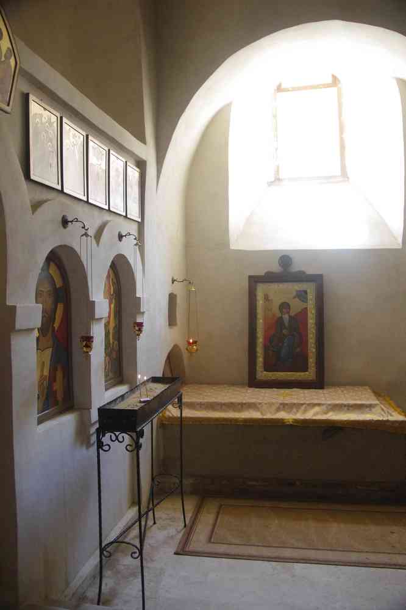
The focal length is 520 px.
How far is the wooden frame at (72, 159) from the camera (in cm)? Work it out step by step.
Edge pixels: (73, 124), (74, 197)
Actual size ≈ 39.5 cm
Size in the image = √((74 − 73)² + (197 − 124)²) = 73 px
Distance = focal length × actual size / size in the image = 520 × 39.5 / 73 = 281.4 cm
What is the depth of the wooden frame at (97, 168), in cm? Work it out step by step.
Edge pixels: (97, 141), (97, 206)
Actual size ≈ 39.0 cm
Size in the image = 206 − 141 = 65 px
Distance = focal length × actual size / size in the image = 520 × 39.0 / 65 = 312.0 cm
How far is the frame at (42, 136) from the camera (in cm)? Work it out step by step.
Edge pixels: (29, 94), (59, 190)
Actual size ≈ 48.3 cm
Size in the image = √((59 − 29)² + (190 − 94)²) = 101 px
Distance = focal length × actual size / size in the image = 520 × 48.3 / 101 = 248.7 cm
